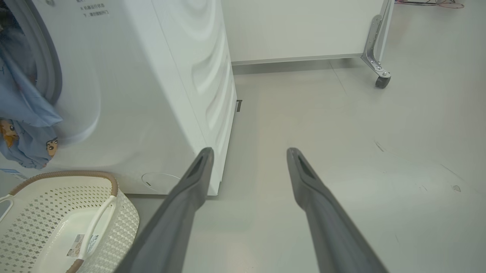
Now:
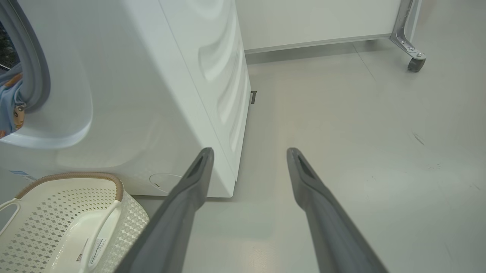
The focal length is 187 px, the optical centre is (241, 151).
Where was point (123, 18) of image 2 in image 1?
[136, 47]
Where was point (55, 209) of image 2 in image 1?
[46, 206]
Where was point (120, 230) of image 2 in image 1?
[114, 223]
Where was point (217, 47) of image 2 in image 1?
[207, 63]
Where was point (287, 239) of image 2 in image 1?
[264, 231]
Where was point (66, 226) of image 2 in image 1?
[56, 223]
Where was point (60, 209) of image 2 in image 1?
[51, 206]
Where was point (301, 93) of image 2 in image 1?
[282, 104]
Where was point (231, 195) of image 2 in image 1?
[216, 193]
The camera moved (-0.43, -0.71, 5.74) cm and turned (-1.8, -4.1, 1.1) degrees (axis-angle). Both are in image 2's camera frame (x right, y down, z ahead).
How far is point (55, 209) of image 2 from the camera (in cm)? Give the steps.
Match in image 1: (46, 206)
Lens distortion: too large to triangulate
Estimated depth ≈ 46.6 cm
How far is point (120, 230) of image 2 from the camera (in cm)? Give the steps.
Match in image 1: (114, 223)
Lens distortion: small
With the camera's turn undone = (114, 223) rotated by (1.8, 4.1, -1.1) degrees = (135, 216)
Disparity in x = 135 − 120 = 15 px
Pixels from centre = 135 − 241 = -106 px
Depth = (focal length × move right − pixels from centre × move ahead) / disparity = (187 × (-0.43) − (-106) × 5.74) / 15 = (-80.41 − (-608.44)) / 15 = 528.03 / 15 = 35.2 cm
